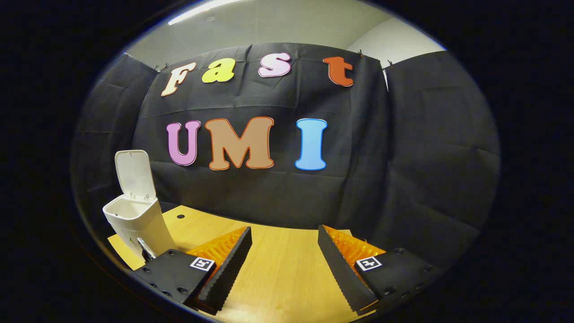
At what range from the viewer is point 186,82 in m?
0.645

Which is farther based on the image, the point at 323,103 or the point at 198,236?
the point at 323,103

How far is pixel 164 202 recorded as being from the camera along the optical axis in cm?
83.7

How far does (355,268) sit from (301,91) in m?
0.801

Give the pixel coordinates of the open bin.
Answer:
(130, 220)

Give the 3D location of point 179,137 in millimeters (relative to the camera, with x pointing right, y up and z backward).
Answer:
(-652, 274, -719)

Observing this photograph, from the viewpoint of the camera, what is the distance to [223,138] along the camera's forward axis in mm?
711

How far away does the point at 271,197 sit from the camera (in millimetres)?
780

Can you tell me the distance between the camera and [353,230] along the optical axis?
32.12 inches

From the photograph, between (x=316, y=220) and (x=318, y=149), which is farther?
(x=316, y=220)

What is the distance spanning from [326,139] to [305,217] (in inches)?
19.61

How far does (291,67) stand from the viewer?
24.05 inches

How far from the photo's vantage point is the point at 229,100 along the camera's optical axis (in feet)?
2.206

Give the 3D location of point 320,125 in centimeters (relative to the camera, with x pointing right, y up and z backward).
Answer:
(18.2, 28.8, -68.1)

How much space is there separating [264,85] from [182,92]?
595mm

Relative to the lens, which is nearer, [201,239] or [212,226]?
[201,239]

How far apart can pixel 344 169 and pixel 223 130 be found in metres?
0.678

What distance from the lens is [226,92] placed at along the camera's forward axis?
662 millimetres
